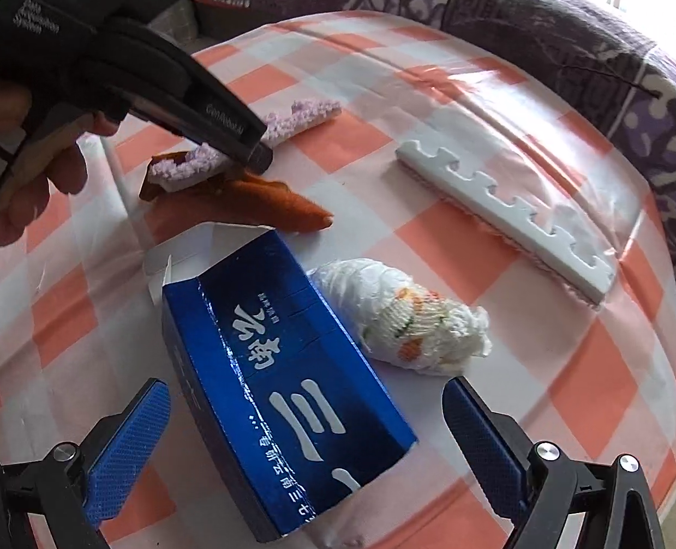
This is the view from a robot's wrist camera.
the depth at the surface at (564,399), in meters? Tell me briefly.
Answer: 0.128 metres.
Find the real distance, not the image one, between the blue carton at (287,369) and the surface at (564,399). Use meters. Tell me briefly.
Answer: Just about 0.132 metres.
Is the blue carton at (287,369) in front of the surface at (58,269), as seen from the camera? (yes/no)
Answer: yes
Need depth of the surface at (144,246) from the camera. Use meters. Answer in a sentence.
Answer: It's about 0.181 metres away.
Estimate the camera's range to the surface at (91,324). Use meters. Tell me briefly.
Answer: 0.156 metres from the camera.
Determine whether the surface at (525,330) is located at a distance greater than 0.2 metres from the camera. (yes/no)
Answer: no
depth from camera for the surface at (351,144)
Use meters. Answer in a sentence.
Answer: That's 0.215 metres.
